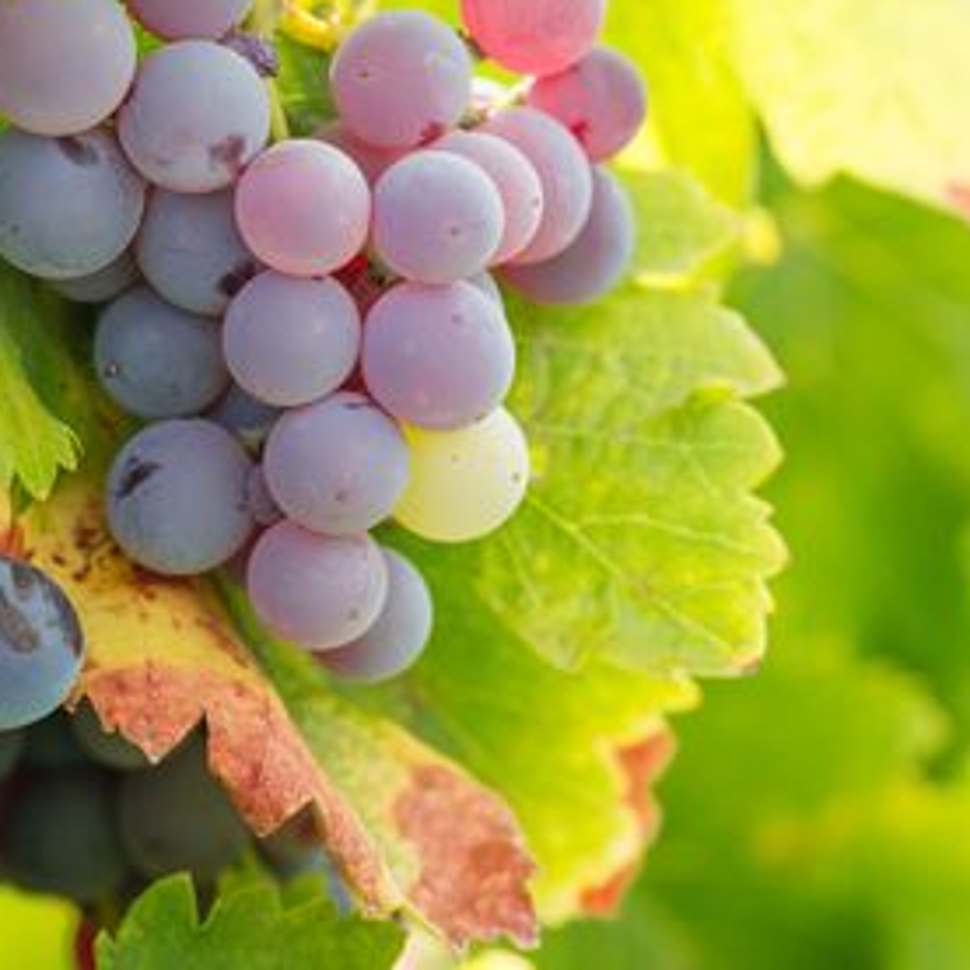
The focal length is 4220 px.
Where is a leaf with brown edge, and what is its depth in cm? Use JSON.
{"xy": [180, 674], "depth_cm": 38.1}
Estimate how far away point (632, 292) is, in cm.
42.6
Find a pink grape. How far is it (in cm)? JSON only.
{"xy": [54, 54], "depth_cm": 36.5}
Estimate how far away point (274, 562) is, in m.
0.382
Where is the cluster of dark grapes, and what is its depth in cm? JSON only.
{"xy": [313, 239], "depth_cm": 37.6}
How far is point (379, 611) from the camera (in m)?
0.393
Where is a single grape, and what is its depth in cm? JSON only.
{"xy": [8, 653], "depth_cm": 37.0}
